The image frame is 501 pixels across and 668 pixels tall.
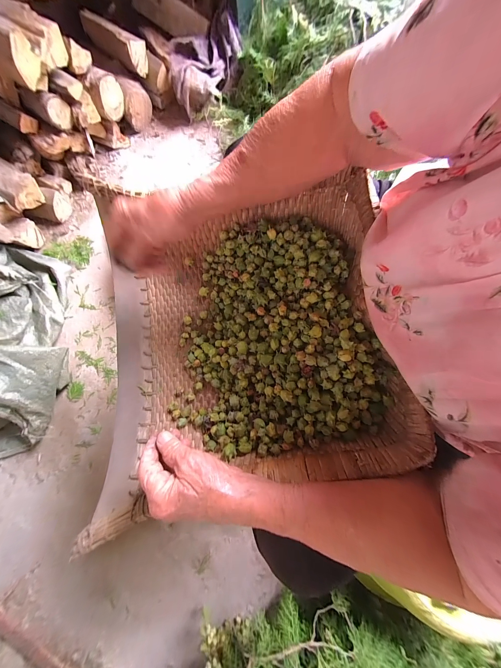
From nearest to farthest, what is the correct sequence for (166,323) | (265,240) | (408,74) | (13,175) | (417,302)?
(408,74)
(417,302)
(265,240)
(166,323)
(13,175)

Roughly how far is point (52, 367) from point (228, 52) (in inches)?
47.61

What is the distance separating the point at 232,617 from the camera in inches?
22.41

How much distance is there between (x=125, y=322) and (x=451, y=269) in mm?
439

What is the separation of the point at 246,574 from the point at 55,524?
1.762ft

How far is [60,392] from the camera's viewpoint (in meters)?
0.670

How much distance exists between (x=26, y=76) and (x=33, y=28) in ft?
0.406

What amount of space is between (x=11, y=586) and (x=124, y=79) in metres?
1.505

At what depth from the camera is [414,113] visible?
17.4 cm

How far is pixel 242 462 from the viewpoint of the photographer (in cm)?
29.7

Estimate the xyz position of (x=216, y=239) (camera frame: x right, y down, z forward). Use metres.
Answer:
(-0.059, -0.168, 0.394)

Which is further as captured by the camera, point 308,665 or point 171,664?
point 171,664

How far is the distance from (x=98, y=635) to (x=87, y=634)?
1.07 inches

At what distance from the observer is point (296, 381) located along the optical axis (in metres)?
0.294

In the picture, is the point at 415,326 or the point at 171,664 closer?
the point at 415,326

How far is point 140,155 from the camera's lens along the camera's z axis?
83.7 centimetres

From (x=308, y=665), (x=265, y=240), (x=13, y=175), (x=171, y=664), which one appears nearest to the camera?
(x=265, y=240)

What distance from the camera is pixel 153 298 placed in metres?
0.399

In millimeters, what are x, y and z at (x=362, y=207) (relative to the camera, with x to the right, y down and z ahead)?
(143, -162, 284)

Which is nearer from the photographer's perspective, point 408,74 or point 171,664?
point 408,74

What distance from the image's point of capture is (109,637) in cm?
55.1

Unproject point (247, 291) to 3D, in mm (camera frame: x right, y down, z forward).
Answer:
(-5, -68, 359)

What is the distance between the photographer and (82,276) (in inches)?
29.37
